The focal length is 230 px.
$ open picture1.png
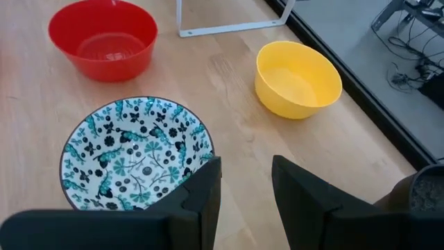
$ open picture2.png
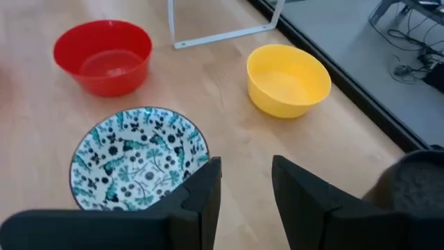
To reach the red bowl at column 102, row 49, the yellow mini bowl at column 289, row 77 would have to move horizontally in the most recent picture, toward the left.
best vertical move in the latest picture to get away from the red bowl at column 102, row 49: down
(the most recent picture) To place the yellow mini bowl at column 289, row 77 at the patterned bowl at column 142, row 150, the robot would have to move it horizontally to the left in the image.
